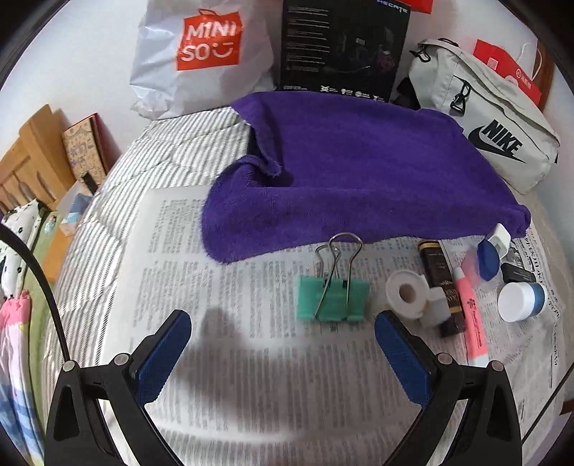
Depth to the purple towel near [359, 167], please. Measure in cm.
20.0 centimetres
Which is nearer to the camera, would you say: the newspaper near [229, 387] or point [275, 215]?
the newspaper near [229, 387]
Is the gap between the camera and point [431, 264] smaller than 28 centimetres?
yes
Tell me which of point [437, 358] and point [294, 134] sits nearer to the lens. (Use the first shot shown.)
point [437, 358]
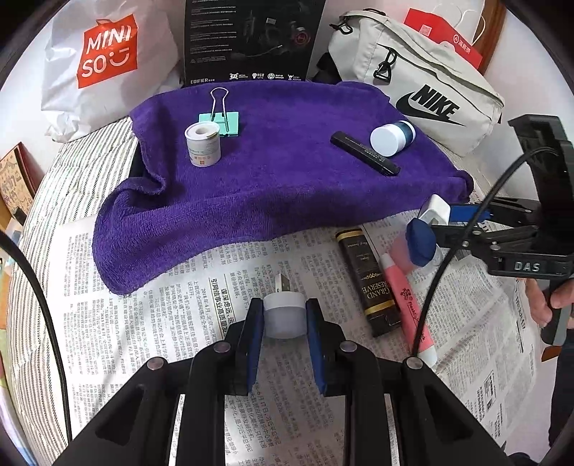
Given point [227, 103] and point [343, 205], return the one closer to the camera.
point [343, 205]
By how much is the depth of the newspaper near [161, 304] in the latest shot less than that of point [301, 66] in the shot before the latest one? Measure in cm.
15.4 centimetres
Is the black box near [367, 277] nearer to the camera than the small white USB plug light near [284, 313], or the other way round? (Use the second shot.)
the small white USB plug light
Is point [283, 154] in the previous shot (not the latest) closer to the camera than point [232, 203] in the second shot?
no
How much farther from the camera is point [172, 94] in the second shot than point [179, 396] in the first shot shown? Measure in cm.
9.5 centimetres
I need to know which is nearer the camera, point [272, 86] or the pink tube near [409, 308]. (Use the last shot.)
the pink tube near [409, 308]
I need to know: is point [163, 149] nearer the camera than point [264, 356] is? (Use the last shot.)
no
